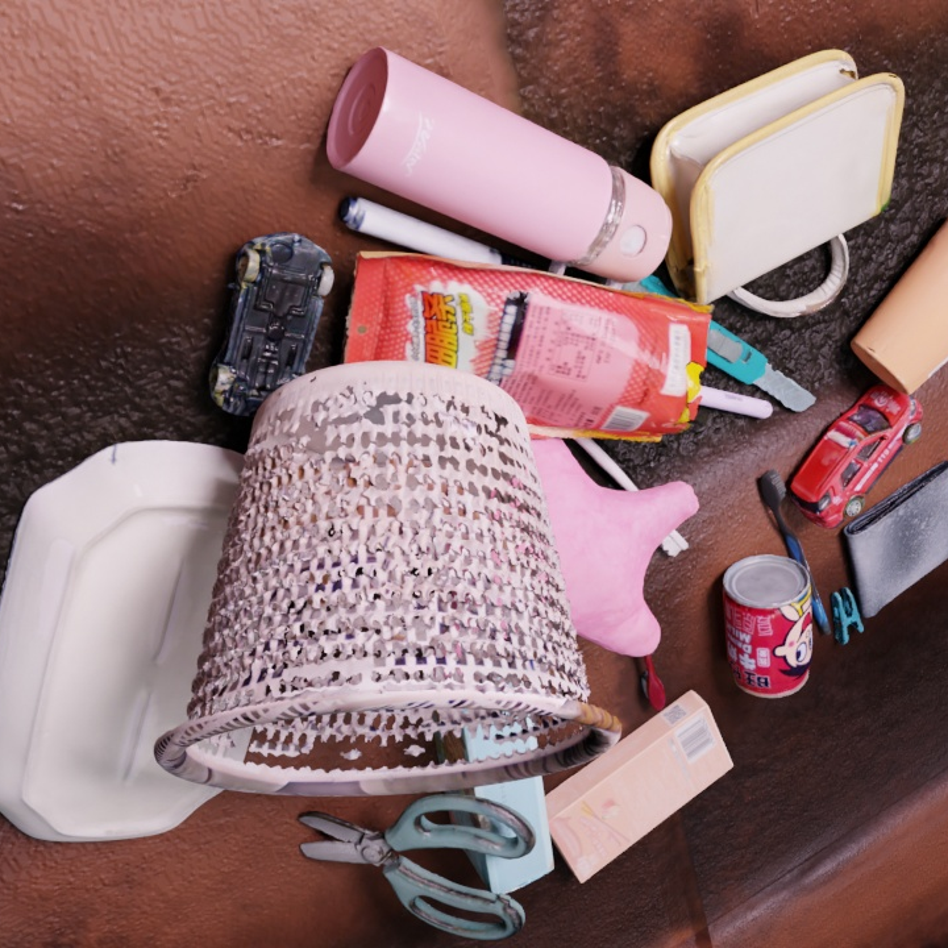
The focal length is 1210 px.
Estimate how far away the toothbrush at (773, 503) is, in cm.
95.6
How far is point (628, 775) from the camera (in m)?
0.945
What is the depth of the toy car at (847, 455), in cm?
90.8
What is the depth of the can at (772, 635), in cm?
93.0
